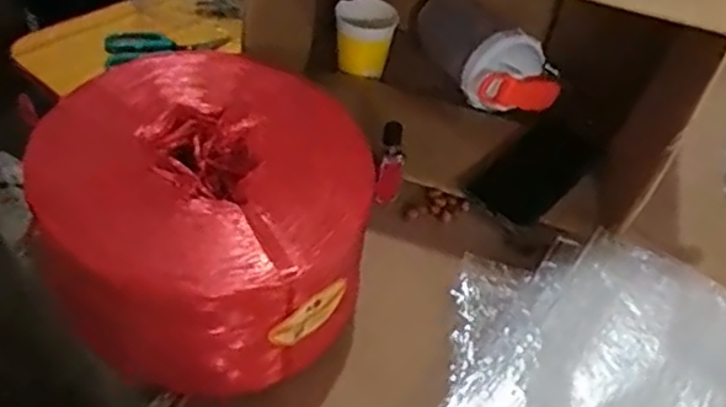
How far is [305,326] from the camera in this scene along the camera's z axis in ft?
1.757

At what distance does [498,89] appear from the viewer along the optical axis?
786 mm

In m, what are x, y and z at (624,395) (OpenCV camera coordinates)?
(0.199, 0.146, 0.565)

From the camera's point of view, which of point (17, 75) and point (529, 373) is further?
point (17, 75)

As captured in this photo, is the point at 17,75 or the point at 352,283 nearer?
the point at 352,283

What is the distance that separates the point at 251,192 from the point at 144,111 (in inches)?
5.13

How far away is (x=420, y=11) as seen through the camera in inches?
36.24

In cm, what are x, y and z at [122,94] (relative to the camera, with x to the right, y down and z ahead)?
(-19.9, -9.1, 59.9)

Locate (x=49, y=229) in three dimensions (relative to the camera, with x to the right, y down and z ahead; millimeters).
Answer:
(-276, 23, 638)

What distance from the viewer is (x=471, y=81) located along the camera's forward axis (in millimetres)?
801

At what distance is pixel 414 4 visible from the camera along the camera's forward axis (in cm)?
91.4

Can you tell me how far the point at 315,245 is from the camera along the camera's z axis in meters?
0.512

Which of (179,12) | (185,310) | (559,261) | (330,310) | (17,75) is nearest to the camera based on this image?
(185,310)

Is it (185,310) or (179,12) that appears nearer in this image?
(185,310)

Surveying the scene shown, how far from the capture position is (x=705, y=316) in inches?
24.61

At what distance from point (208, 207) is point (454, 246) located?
27.8 centimetres

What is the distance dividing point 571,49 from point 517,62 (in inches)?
3.99

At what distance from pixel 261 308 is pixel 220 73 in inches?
9.77

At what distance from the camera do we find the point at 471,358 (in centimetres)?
60.4

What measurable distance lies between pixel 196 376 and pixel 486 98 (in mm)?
432

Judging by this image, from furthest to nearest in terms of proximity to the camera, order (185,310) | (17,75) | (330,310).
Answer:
(17,75), (330,310), (185,310)

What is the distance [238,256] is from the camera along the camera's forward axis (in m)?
0.491

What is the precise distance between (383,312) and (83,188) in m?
0.290
